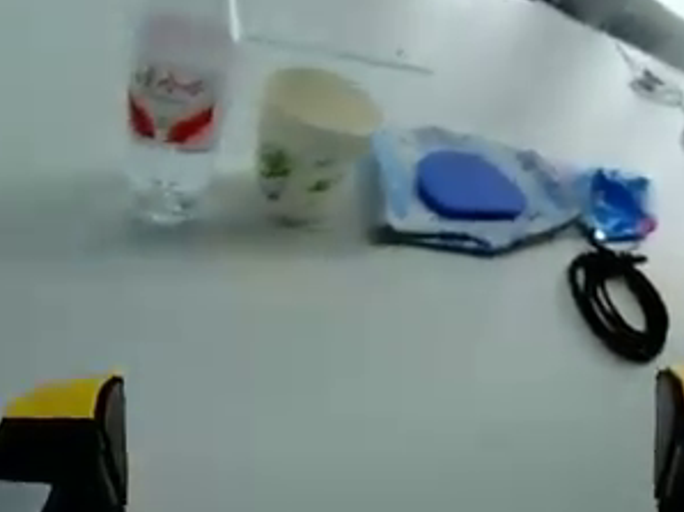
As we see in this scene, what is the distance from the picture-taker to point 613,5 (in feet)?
5.602

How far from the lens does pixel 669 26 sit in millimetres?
1977

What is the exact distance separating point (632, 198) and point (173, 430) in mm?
502

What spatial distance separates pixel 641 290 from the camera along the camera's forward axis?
38.8 cm

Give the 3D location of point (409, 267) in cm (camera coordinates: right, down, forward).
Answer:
(4.6, 0.8, 32.9)

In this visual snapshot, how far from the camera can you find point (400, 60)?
0.546 m

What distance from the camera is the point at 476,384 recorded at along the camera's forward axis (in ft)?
0.925

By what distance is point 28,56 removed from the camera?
1.094ft

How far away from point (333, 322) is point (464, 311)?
94 millimetres

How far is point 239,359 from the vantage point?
0.247 meters

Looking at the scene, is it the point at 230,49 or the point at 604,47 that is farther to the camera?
the point at 604,47

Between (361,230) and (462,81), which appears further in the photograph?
(462,81)

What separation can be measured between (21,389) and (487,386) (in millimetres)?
257

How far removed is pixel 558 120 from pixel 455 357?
0.455 m

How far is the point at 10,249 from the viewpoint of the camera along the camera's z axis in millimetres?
231

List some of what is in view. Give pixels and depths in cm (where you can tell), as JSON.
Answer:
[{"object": "coiled black cable", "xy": [618, 301]}, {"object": "big white desk", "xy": [352, 435], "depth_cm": 23.9}, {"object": "paper cup", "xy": [315, 143], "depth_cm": 26.7}, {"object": "small blue packet", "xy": [618, 205], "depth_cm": 47.0}, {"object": "water bottle", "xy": [180, 95]}]

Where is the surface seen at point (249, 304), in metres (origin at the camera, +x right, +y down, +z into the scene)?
(-0.052, 0.028, 0.270)

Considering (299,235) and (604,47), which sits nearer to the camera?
(299,235)
